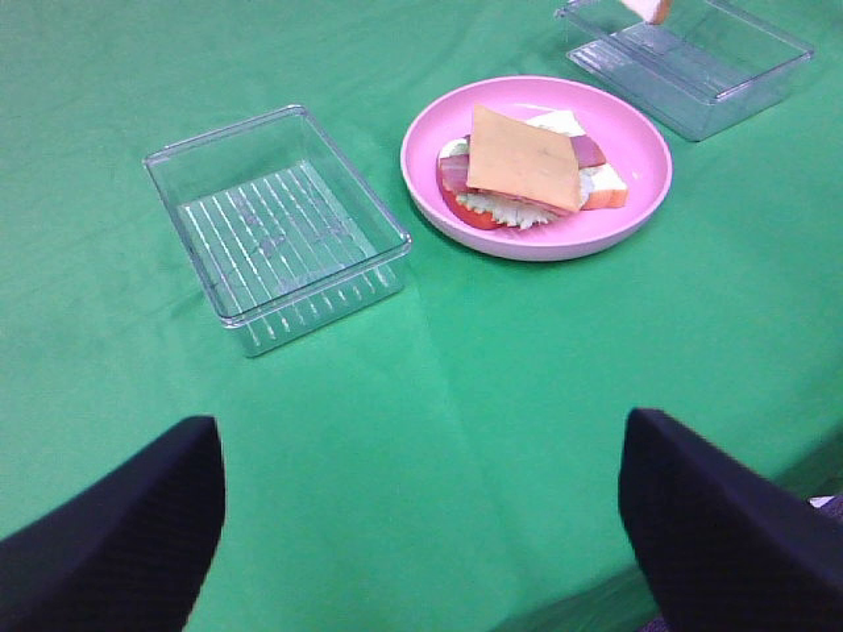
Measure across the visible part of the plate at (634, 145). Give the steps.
Actual size ≈ 20.7 cm
Edges: (402, 167), (671, 167)
Apparent size = 671 - 402 = 269 px
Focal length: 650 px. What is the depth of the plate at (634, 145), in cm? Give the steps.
Distance from the camera = focal length * actual size / apparent size = 650 * 20.7 / 269 = 50.0 cm
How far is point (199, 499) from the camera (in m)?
0.107
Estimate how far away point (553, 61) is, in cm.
65.7
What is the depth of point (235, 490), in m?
0.372
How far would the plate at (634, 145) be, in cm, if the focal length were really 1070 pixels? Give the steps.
Distance from the camera = focal length * actual size / apparent size = 1070 * 20.7 / 269 = 82.3 cm
